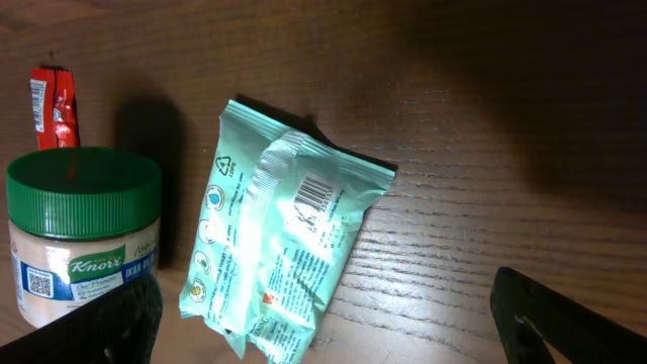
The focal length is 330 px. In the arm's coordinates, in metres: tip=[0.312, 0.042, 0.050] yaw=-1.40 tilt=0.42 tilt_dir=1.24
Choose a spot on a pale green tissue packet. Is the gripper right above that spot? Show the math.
Pale green tissue packet: at (293, 190)
Spot straight below the gripper: (370, 228)
Gap right in the image ≈ -0.029 m
Gap up in the image ≈ 0.019 m
Image right, in the arm's axes = (cos(yaw), sin(yaw)) = (cos(-1.40), sin(-1.40)) = (0.170, -0.985)
Image up, in the arm's axes = (-sin(yaw), cos(yaw)) = (0.985, 0.170)
Move = gap right × image right + gap up × image up = -0.029 × (0.170, -0.985) + 0.019 × (0.985, 0.170) = (0.014, 0.032) m
New position = tip + move = (0.312, 0.042) + (0.014, 0.032) = (0.326, 0.074) m
Length of the move = √(0.014² + 0.032²) = 0.035 m
Lined up (within 0.02 m)? 0.035 ≥ 0.02, so no
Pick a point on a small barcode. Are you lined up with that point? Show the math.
Small barcode: at (38, 278)
Spot straight below the gripper: (370, 228)
Gap right in the image ≈ -0.143 m
Gap up in the image ≈ -0.024 m
Image right, in the arm's axes = (cos(yaw), sin(yaw)) = (cos(-1.40), sin(-1.40)) = (0.170, -0.985)
Image up, in the arm's axes = (-sin(yaw), cos(yaw)) = (0.985, 0.170)
Move = gap right × image right + gap up × image up = -0.143 × (0.170, -0.985) + (-0.024) × (0.985, 0.170) = (-0.048, 0.137) m
New position = tip + move = (0.312, 0.042) + (-0.048, 0.137) = (0.264, 0.179) m
Length of the move = √((-0.048)² + 0.137²) = 0.145 m
Lined up (within 0.02 m)? 0.145 ≥ 0.02, so no
